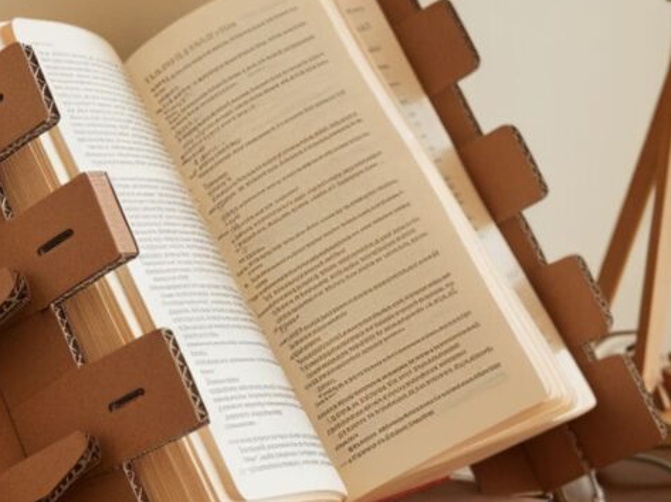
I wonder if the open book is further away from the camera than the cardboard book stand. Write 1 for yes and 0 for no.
1
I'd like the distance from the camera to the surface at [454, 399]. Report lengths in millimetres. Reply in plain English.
In camera coordinates, the surface at [454, 399] has a depth of 890 mm.
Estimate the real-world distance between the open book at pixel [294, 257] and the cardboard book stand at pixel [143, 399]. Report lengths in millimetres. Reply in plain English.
Measured in 3D, the distance from the open book at pixel [294, 257] to the cardboard book stand at pixel [143, 399] is 172 mm.
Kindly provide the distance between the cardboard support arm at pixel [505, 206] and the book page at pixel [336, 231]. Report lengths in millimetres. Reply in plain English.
As the crow flies, the cardboard support arm at pixel [505, 206] to the book page at pixel [336, 231] is 106 mm.
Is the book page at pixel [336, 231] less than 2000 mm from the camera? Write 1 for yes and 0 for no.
1
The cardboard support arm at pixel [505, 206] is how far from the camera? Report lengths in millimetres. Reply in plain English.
The cardboard support arm at pixel [505, 206] lies at roughly 1004 mm from the camera.
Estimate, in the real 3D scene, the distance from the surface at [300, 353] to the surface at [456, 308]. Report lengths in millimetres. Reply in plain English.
The real-world distance between the surface at [300, 353] and the surface at [456, 308] is approximately 67 mm.
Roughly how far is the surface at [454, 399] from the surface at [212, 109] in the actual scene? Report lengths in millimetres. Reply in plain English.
As the crow flies, the surface at [454, 399] to the surface at [212, 109] is 168 mm.
